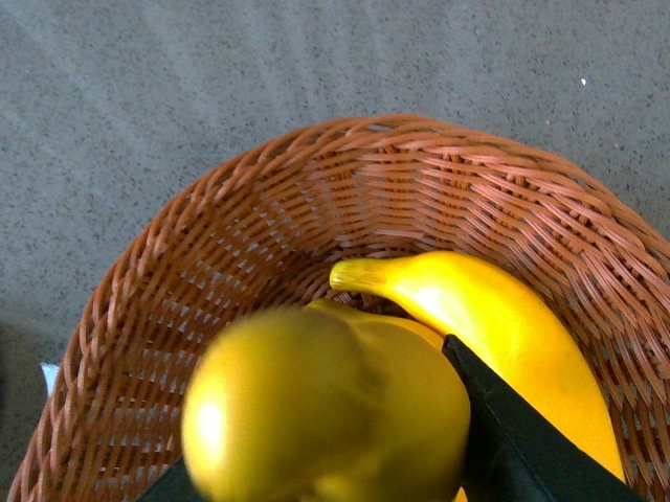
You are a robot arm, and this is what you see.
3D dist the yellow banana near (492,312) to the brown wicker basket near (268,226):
10.4 cm
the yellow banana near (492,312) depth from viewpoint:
15.6 cm
